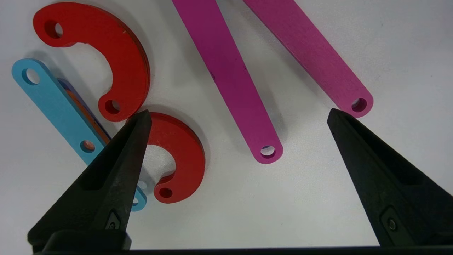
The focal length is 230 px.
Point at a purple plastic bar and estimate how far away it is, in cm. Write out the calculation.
Pixel: (200, 13)
Opposite edges: (216, 84), (246, 68)
Apparent size = √((246 − 216)² + (84 − 68)²) = 34 px
Real size ≈ 1.9 cm
Distance from the camera = focal length × real size / apparent size = 230 × 1.9 / 34 = 12.9 cm
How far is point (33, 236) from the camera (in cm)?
6.0
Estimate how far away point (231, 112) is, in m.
0.139
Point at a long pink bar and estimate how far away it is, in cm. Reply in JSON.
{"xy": [280, 14], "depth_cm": 12.0}
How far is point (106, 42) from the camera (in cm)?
12.6
